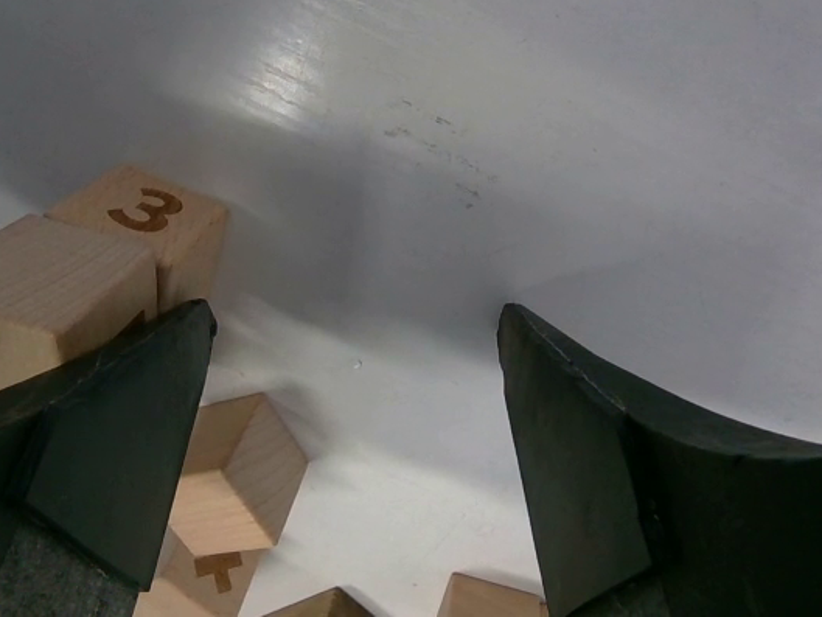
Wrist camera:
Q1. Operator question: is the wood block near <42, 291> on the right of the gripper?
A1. No

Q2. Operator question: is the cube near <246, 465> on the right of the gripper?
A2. No

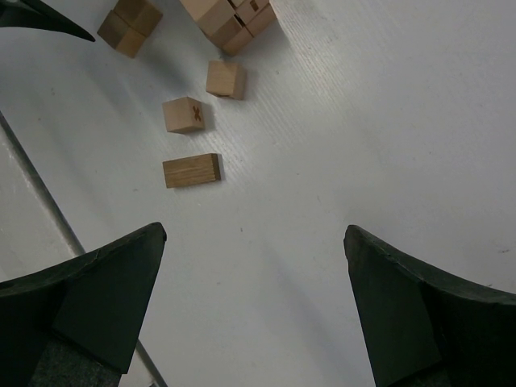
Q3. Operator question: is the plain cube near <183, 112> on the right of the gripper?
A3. No

